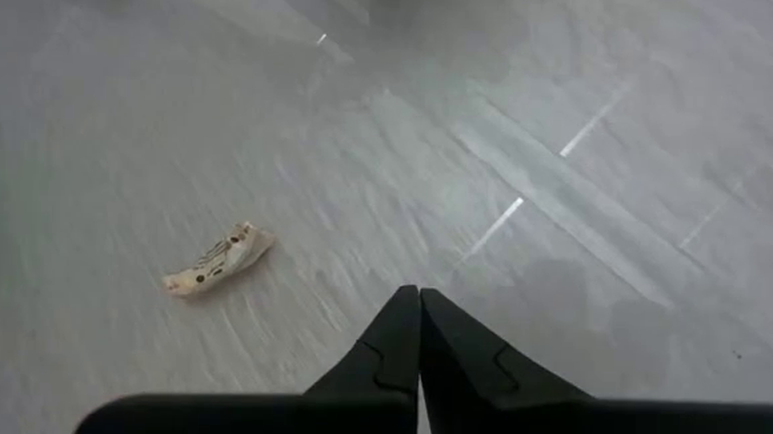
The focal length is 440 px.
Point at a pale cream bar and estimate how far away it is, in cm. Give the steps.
Pixel: (215, 260)
Endpoints: (173, 295), (265, 230)
Apparent size = sqrt((265 - 173)^2 + (295 - 230)^2) = 113 px
True size: about 7.1 cm
Distance = focal length * true size / apparent size = 440 * 7.1 / 113 = 27.6 cm
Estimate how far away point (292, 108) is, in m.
0.27
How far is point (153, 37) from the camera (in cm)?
32.5
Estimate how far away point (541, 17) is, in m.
0.22
